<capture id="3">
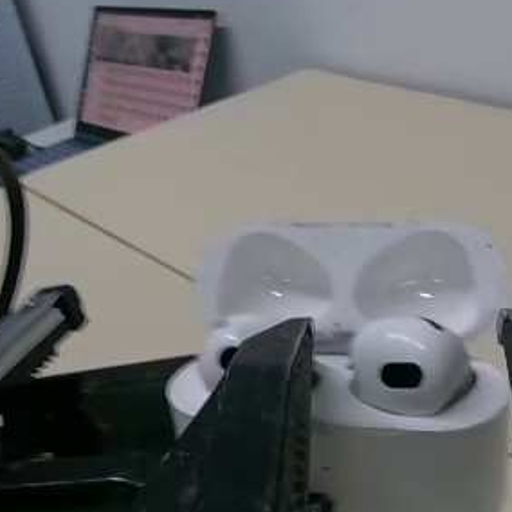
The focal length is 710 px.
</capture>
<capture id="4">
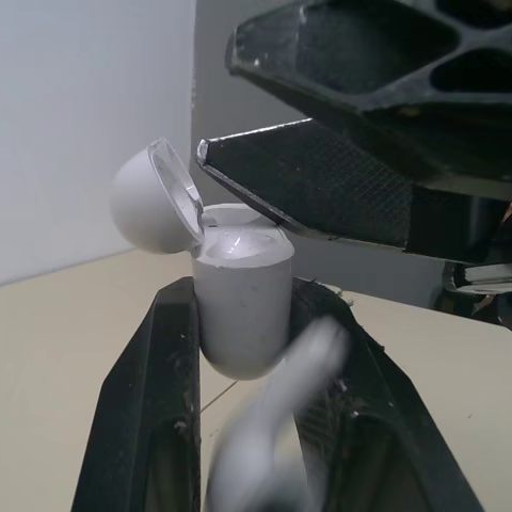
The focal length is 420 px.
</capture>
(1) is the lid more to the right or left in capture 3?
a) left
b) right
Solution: b
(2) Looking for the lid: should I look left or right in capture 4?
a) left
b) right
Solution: a
